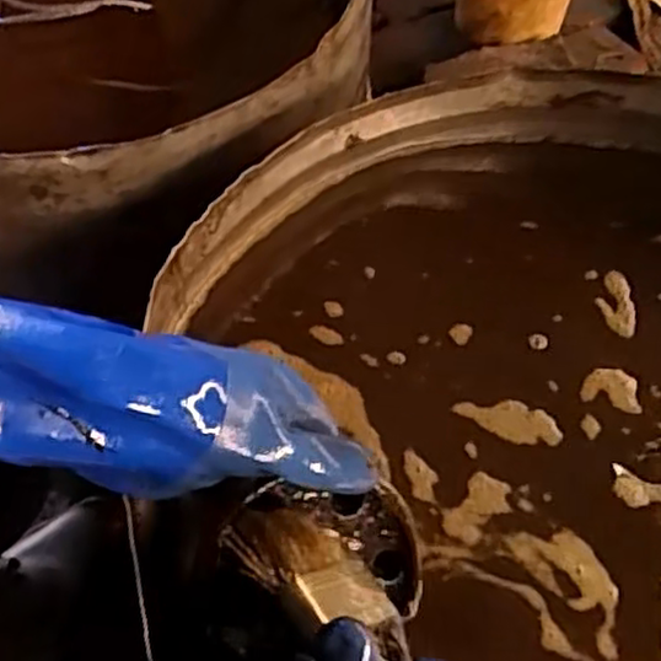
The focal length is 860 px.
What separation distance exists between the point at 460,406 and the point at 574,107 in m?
0.236

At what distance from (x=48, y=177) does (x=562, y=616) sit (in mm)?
404

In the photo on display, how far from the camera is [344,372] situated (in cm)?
53.7

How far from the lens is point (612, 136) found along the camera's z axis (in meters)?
0.615

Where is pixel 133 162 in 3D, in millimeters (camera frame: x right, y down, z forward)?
(-133, -113, 559)

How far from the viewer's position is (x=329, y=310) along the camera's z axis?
55.2cm

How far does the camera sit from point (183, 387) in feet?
1.204

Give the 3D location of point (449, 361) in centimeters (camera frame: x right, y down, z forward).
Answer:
(7.1, 1.8, 53.5)

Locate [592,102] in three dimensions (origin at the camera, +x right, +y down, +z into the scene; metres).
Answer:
(0.181, -0.159, 0.599)

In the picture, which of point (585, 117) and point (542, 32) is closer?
point (585, 117)

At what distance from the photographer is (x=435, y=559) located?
1.557 feet

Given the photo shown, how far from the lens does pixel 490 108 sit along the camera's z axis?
23.85 inches

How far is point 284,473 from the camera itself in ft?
1.290

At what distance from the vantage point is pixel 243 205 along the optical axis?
55.1cm

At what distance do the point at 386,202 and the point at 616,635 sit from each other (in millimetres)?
338

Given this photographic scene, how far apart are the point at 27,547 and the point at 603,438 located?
47.4 cm

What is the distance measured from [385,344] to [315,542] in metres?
0.159

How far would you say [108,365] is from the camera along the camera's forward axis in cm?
33.7

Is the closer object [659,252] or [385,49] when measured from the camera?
[659,252]

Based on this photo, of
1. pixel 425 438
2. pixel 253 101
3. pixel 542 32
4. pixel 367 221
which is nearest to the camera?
pixel 425 438

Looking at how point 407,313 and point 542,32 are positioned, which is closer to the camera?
point 407,313

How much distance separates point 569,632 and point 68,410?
0.277m

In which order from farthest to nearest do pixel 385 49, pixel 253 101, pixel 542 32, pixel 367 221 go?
pixel 385 49, pixel 542 32, pixel 367 221, pixel 253 101
